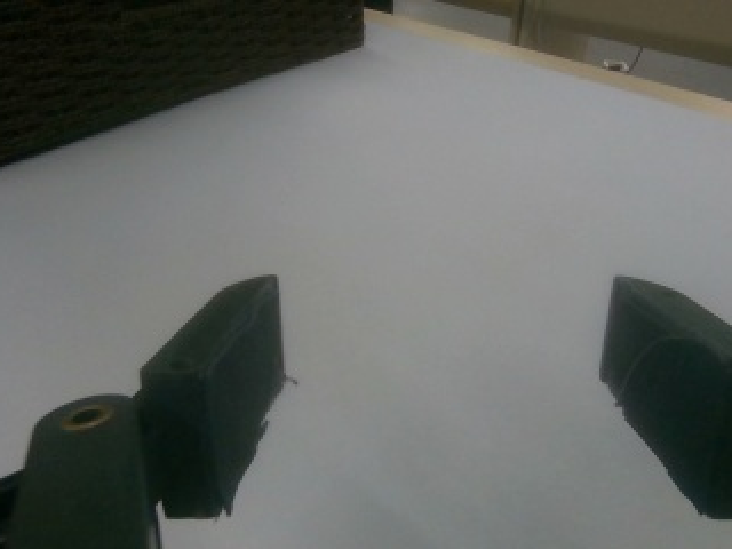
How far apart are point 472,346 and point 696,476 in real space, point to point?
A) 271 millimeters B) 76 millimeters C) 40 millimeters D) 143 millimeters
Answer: D
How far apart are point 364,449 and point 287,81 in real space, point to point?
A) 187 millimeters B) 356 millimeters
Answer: B
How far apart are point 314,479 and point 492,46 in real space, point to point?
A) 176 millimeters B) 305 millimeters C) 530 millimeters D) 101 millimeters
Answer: C
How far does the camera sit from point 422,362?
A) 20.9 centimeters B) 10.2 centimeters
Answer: A
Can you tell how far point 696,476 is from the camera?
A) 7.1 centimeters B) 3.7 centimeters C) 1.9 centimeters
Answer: A
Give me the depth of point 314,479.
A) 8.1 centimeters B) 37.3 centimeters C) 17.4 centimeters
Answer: C
